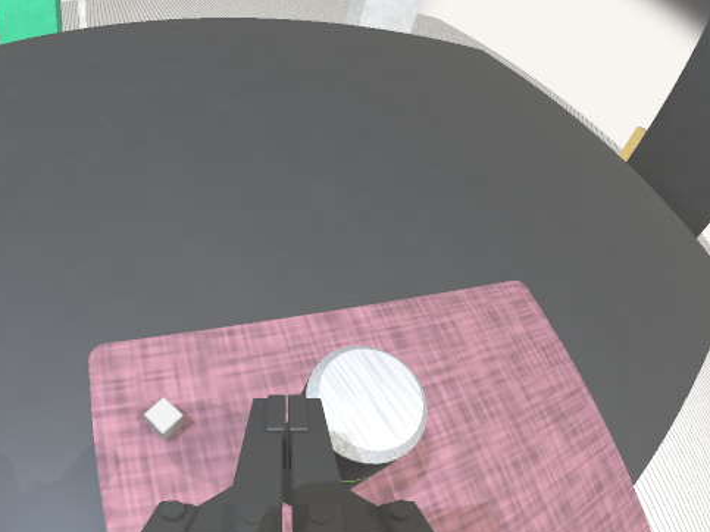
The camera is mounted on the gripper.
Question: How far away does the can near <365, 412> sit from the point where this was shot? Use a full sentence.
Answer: The distance between the camera and the can near <365, 412> comes out to 15.3 cm.

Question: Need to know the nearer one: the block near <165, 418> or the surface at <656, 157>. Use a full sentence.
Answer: Of the two, the block near <165, 418> and the surface at <656, 157>, the one nearest the camera is the block near <165, 418>.

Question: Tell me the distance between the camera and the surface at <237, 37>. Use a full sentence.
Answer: The camera is separated from the surface at <237, 37> by 77.6 cm.

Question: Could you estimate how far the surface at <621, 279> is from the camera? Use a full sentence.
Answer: The camera sees the surface at <621, 279> at a depth of 56.6 cm.

